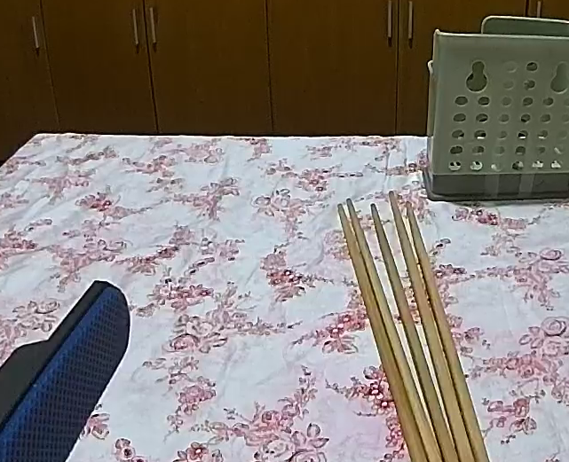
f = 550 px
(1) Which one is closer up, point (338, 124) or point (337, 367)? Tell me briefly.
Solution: Looks like point (337, 367).
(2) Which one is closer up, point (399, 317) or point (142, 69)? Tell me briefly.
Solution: Looks like point (399, 317).
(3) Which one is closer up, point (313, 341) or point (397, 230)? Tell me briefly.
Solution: Looks like point (313, 341).
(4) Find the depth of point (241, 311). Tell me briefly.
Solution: 13.8 inches.
